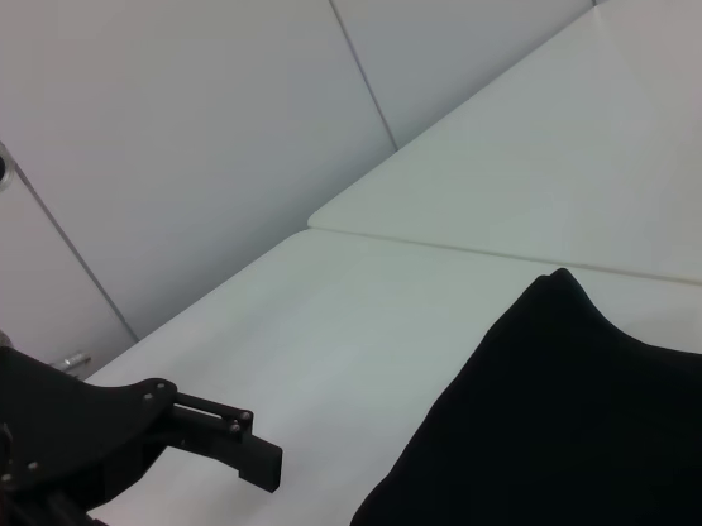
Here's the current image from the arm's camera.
the point at (395, 111) observed depth (centimetres): 93.5
the point at (669, 29)–the point at (325, 263) distance (centimetres): 48.2
depth reading for the point at (296, 176) (centimetres): 88.6
the point at (506, 278)-to-point at (325, 263) depth gap (centimetres): 17.7
the point at (363, 477) ↔ the point at (506, 278) distance (centimetres): 19.2
more remote of the point at (669, 29) and the point at (502, 484): point at (669, 29)
